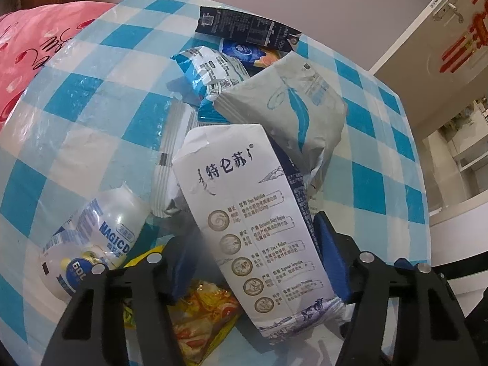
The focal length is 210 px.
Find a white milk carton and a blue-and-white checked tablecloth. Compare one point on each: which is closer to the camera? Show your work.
White milk carton: pixel (250, 214), depth ~ 10.3 cm
Blue-and-white checked tablecloth: pixel (95, 105), depth ~ 14.1 cm
Compare the depths: 10.3 < 14.1
Closer: white milk carton
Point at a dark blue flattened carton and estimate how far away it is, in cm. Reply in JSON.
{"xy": [244, 26], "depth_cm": 20.4}
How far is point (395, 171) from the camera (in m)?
0.252
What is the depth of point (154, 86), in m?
0.171
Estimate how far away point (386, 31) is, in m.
0.846
